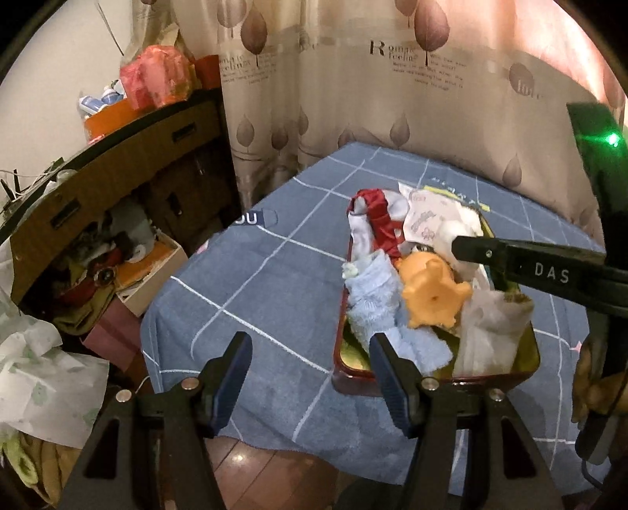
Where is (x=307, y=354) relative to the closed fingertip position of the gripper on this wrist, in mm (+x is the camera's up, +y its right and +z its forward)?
(-37, -1, 69)

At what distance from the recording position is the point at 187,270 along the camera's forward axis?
0.899 ft

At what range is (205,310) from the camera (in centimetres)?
23.4

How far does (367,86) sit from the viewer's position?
17.21 inches

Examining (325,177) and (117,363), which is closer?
(325,177)

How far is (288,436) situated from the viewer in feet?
0.501

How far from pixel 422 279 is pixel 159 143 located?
2.386 ft

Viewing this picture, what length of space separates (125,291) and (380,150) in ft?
2.850

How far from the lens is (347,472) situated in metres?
0.129

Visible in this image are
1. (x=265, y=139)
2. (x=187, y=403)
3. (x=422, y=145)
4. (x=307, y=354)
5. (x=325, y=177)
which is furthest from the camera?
(x=265, y=139)

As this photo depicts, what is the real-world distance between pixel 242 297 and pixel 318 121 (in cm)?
52.2

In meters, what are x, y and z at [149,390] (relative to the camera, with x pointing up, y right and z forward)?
(-0.444, -0.593, 0.667)

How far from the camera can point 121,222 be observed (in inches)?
26.86

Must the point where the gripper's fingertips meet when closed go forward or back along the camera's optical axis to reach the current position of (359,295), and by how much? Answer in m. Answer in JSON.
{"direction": "forward", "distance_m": 0.042}

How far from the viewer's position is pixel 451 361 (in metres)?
0.166

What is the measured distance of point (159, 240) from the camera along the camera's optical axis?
0.809 metres

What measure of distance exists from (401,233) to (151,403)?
0.738ft

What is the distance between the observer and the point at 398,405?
0.071 m

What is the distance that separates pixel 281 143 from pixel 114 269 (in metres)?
0.715

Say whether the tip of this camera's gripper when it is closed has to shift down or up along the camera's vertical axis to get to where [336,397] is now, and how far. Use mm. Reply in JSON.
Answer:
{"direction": "down", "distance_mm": 65}

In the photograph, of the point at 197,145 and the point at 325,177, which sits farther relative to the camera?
the point at 197,145

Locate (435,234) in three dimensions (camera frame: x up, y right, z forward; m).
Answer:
(0.032, 0.112, 0.191)

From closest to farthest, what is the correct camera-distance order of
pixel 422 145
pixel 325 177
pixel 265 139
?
1. pixel 325 177
2. pixel 422 145
3. pixel 265 139

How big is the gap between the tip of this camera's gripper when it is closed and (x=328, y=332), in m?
0.088

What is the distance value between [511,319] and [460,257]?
6.5cm

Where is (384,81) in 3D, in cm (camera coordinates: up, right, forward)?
(43.8, 17.3, 40.8)

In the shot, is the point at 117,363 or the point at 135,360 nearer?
the point at 117,363
